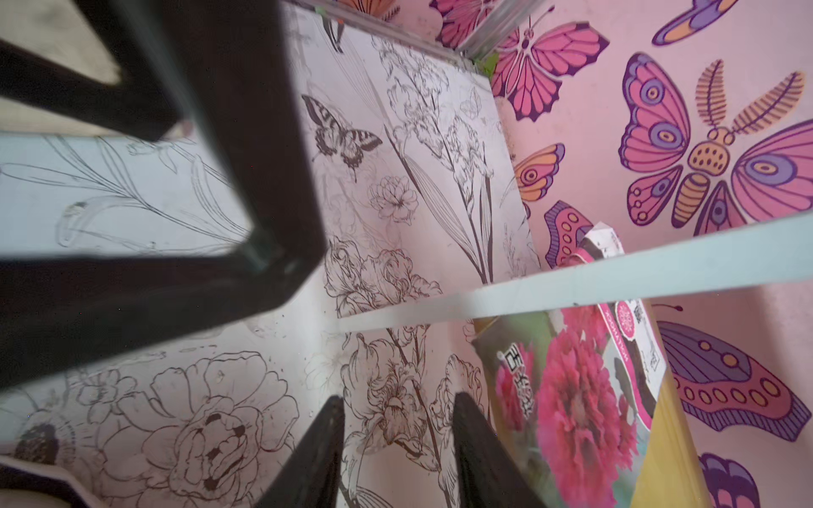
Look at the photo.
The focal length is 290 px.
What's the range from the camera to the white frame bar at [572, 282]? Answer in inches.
3.5
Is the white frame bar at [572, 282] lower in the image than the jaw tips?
no
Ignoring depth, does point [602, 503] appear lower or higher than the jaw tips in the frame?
lower
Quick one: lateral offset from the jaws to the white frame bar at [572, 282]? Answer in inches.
right 2.1
